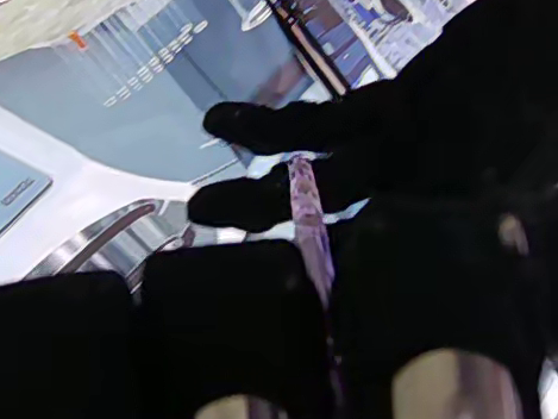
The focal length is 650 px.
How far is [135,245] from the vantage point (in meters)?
0.793

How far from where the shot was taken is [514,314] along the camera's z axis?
6.6 centimetres

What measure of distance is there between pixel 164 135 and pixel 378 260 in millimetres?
902

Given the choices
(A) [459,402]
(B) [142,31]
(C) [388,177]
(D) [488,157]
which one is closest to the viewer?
(A) [459,402]

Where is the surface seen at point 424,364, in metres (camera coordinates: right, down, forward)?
(0.014, 0.015, 0.063)

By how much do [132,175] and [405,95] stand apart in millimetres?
648

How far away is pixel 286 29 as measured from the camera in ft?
4.146

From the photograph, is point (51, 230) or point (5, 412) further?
point (51, 230)

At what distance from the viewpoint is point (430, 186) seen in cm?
23.2

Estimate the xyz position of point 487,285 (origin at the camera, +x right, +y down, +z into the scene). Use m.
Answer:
(0.021, 0.008, 0.068)

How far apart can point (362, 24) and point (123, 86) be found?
1.417m

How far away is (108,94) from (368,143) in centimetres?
71.9

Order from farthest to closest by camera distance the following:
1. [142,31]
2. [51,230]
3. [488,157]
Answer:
1. [142,31]
2. [51,230]
3. [488,157]

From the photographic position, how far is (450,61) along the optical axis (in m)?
0.245

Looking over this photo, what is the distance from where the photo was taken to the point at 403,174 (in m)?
0.240

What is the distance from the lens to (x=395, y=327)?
0.065m

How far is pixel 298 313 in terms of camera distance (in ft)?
0.229

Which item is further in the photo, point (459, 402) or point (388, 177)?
point (388, 177)

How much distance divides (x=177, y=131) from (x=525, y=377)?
0.940m

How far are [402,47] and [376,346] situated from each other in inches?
93.89

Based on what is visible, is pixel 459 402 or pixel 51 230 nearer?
pixel 459 402

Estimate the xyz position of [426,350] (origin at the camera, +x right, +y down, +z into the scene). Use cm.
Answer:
(1.4, 1.3, 6.3)

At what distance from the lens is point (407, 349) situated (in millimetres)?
64
